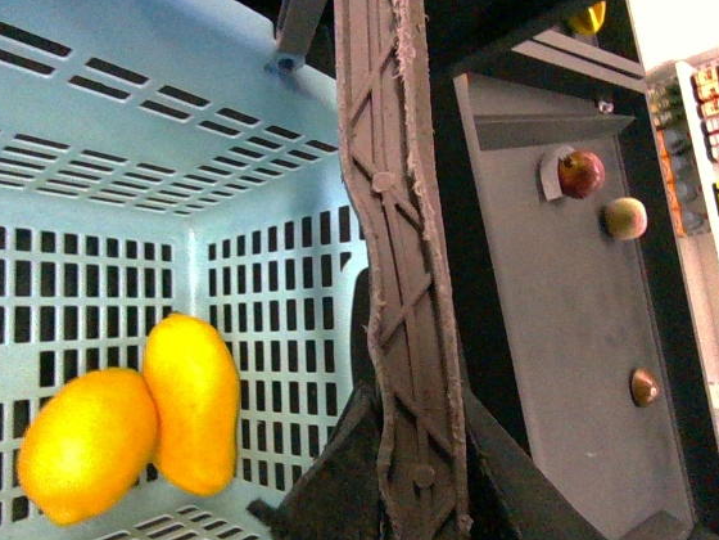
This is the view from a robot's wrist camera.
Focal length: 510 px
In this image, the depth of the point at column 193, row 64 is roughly 0.20 metres.
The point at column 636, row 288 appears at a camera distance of 1.10 metres.
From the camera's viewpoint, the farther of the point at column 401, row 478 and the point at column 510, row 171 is the point at column 510, row 171.
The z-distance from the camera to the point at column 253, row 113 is 0.24 metres.
